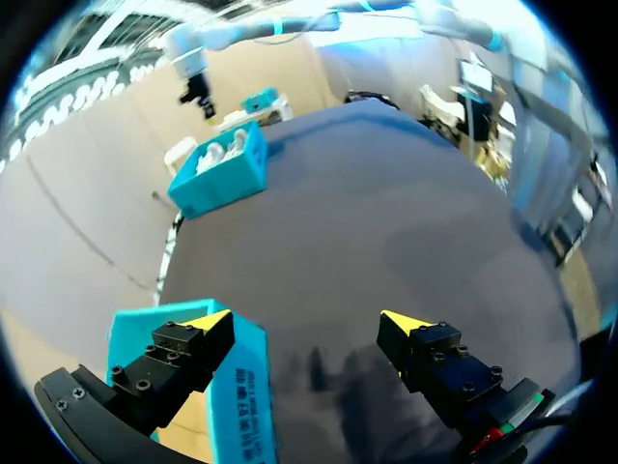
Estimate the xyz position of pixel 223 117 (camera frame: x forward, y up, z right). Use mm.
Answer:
(2208, 1582, -1104)

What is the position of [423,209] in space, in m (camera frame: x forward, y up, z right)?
(0.392, 0.061, 0.253)

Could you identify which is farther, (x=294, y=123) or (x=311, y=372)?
(x=294, y=123)

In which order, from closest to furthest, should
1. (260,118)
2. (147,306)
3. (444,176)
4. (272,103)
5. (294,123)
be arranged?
(444,176), (294,123), (147,306), (272,103), (260,118)

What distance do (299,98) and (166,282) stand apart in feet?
7.805

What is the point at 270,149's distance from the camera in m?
0.785

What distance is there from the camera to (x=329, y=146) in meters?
0.666

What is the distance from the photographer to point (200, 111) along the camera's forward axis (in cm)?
205.6

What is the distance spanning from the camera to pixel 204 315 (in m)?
0.233

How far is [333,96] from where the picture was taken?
77.61 inches

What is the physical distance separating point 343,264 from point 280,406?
0.272 m

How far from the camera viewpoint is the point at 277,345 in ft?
0.996

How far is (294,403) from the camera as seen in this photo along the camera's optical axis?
23.4 centimetres

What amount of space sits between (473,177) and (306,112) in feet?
7.421

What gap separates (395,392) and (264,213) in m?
0.490

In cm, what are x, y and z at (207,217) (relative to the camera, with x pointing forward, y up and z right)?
(60.2, 6.2, -32.2)

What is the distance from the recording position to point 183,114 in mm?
1908

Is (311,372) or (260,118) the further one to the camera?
(260,118)

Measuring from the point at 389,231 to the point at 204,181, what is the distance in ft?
1.672

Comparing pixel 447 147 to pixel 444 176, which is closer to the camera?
pixel 444 176

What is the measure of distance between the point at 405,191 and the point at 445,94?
2.513 metres

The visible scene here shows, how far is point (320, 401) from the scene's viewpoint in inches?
9.00

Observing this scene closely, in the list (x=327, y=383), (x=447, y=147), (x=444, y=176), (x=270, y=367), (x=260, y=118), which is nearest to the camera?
(x=327, y=383)
